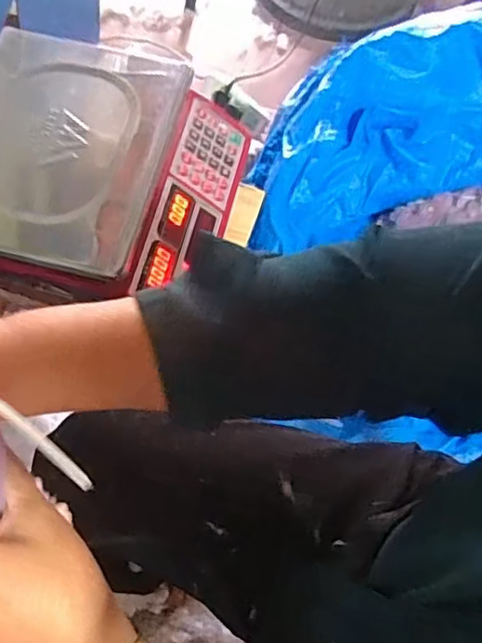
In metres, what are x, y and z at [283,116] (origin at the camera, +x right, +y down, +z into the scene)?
(0.059, -0.369, 1.239)

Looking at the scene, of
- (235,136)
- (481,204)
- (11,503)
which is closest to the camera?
(11,503)

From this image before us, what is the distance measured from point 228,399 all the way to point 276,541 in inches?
6.75

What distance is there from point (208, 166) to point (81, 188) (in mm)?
165

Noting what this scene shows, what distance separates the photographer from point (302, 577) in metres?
0.430

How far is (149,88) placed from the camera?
27.10 inches

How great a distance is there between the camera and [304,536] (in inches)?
17.52

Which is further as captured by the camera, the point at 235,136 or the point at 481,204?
the point at 481,204

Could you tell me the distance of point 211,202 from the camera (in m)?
0.700

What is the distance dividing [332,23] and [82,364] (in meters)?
1.626

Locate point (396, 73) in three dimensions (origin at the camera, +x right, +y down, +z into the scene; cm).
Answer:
(24.8, -41.4, 121.1)

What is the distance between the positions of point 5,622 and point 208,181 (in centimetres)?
56.9

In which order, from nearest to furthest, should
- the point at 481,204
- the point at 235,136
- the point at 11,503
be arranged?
the point at 11,503 < the point at 235,136 < the point at 481,204

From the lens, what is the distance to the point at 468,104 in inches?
51.19

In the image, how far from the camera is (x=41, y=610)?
22.8 centimetres

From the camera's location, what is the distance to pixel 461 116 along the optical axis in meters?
1.308

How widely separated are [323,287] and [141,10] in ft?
5.074

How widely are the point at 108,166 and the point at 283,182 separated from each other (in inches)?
17.63

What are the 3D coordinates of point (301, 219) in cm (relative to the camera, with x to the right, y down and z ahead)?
(8.7, -16.0, 109.5)

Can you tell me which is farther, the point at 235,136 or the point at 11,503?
the point at 235,136

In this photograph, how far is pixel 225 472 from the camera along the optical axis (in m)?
0.453

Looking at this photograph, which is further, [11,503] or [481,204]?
[481,204]

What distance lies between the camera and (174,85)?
705mm
